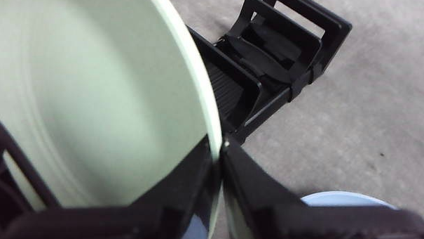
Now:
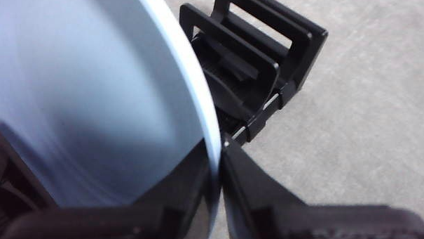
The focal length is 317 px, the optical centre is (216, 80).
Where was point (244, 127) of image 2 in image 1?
[289, 88]
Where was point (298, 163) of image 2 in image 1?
[326, 120]
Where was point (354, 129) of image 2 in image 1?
[364, 103]
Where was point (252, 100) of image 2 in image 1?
[296, 69]
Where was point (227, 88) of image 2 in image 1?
[274, 61]
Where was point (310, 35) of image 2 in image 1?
[340, 26]
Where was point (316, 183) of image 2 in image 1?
[340, 134]
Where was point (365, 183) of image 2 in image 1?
[375, 137]
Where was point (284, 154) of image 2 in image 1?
[315, 113]
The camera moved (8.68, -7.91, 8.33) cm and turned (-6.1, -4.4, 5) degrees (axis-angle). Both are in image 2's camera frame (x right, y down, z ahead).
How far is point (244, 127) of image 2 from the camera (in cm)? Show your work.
In image 1: (289, 88)
Lens distortion: small
Without the rotation = (289, 88) rotated by (6.1, 4.4, -5) degrees = (314, 46)
Shift in y = 46 - 127 = -81 px
Pixels from centre = 46 - 80 = -34 px
Depth = (focal length * move down - pixels from centre * move ahead) / shift = (317 * (-7.91) - (-34) * 8.33) / (-81) = (-2507.47 - (-283.22)) / (-81) = -2224.25 / (-81) = 27.5 cm
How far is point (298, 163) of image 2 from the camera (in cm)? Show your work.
In image 1: (326, 120)
Lens distortion: small
Without the rotation = (326, 120) rotated by (6.1, 4.4, -5) degrees = (355, 76)
Shift in y = 76 - 163 = -87 px
Pixels from centre = 76 - 80 = -4 px
Depth = (focal length * move down - pixels from centre * move ahead) / shift = (317 * (-7.91) - (-4) * 8.33) / (-87) = (-2507.47 - (-33.32)) / (-87) = -2474.15 / (-87) = 28.4 cm
